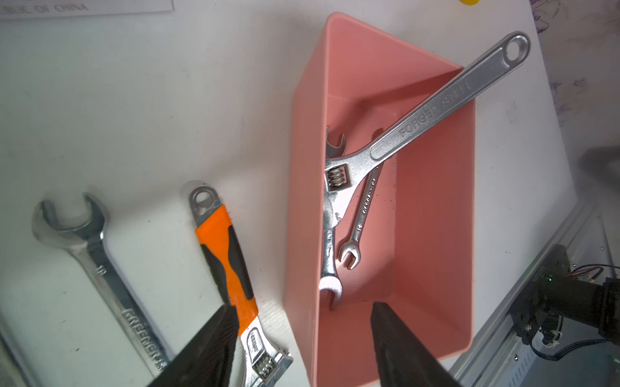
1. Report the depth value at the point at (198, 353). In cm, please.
6.7 centimetres
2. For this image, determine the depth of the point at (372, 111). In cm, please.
25.3 centimetres
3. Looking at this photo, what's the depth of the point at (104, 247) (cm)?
15.5 centimetres
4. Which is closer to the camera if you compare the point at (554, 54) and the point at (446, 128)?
the point at (446, 128)
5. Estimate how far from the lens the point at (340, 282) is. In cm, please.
22.7 centimetres
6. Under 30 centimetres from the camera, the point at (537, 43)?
no
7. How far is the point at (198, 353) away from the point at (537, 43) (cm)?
67.9 centimetres
